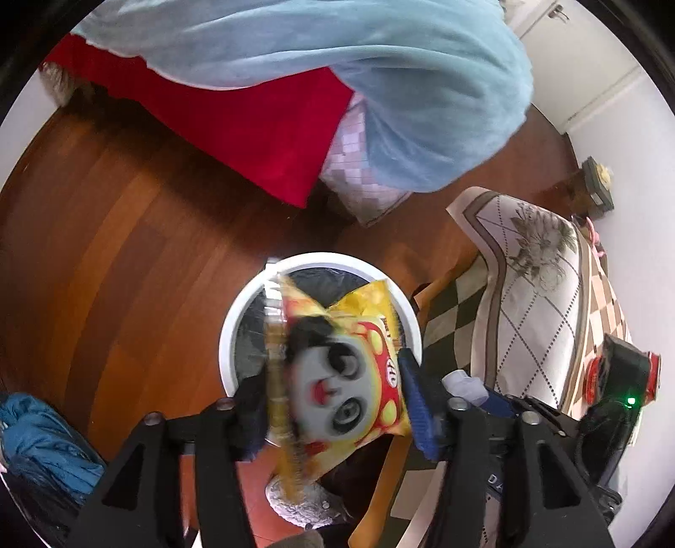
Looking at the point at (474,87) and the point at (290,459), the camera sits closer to the point at (290,459).
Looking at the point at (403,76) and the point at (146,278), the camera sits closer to the point at (403,76).
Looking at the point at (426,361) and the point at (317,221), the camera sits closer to the point at (426,361).
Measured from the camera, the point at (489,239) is 39.8 centimeters away.
